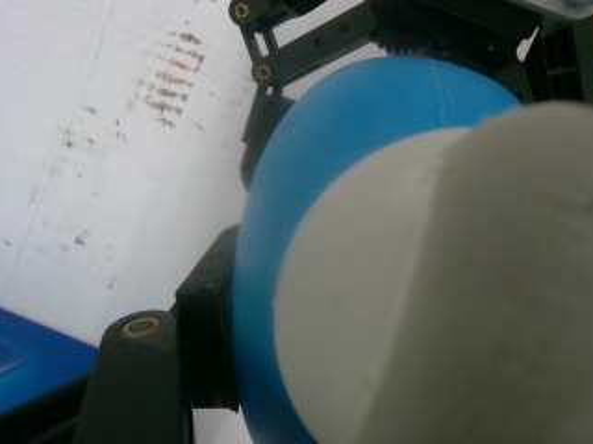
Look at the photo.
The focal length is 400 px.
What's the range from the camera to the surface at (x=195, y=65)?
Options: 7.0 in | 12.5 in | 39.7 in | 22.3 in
12.5 in
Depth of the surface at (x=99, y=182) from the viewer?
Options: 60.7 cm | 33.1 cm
33.1 cm
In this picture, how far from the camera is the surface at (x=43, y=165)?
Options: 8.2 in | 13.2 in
13.2 in
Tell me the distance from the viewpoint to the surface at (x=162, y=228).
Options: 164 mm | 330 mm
330 mm
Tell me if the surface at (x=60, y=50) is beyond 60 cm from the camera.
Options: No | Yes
No
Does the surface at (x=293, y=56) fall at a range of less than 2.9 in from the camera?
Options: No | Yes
No
